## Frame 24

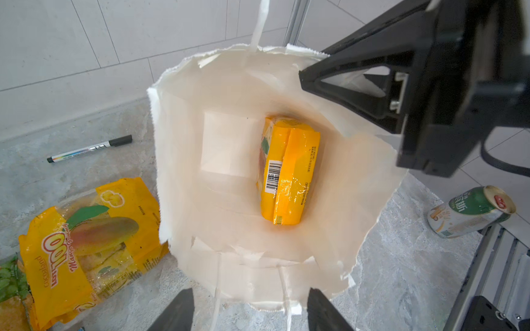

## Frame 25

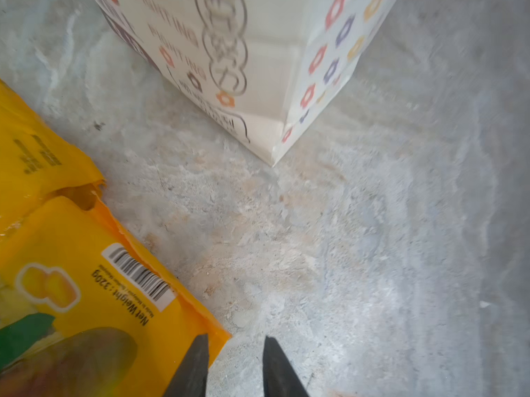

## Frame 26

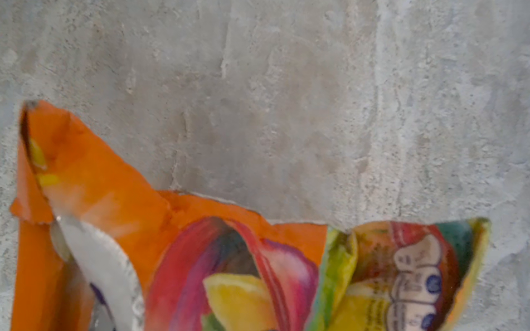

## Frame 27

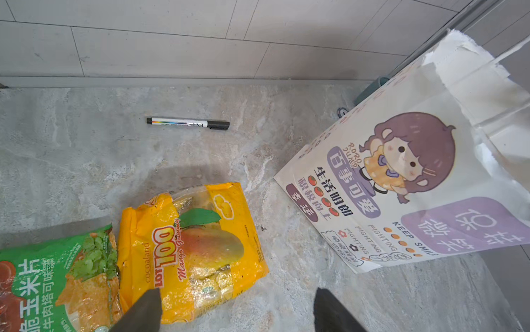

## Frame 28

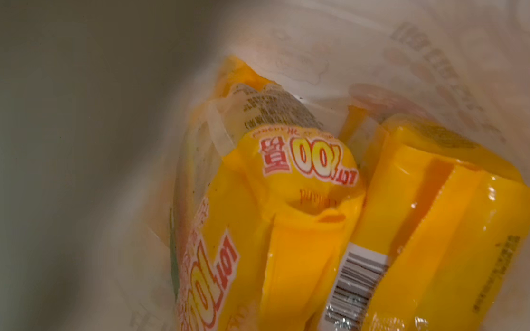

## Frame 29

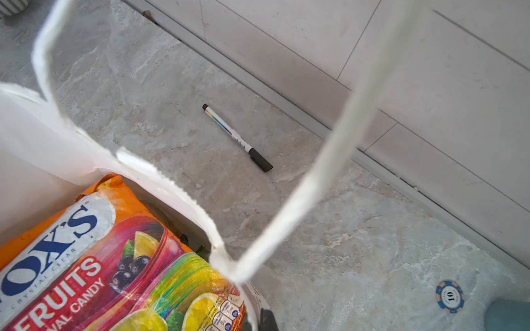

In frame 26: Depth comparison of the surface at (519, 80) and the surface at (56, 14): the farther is the surface at (519, 80).
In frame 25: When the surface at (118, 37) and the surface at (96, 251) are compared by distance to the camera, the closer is the surface at (96, 251).
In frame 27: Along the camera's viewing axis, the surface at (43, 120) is 303 millimetres out.
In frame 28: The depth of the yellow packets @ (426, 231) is 116 millimetres.
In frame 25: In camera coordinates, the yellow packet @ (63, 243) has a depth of 121 millimetres.
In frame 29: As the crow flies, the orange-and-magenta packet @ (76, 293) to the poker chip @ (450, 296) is 440 millimetres.
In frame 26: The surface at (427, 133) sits 190 millimetres from the camera.
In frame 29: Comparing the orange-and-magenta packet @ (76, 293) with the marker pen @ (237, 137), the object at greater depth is the marker pen.
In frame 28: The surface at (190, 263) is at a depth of 122 millimetres.
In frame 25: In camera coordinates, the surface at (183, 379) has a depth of 62 millimetres.
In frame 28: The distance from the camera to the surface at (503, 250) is 117 millimetres.
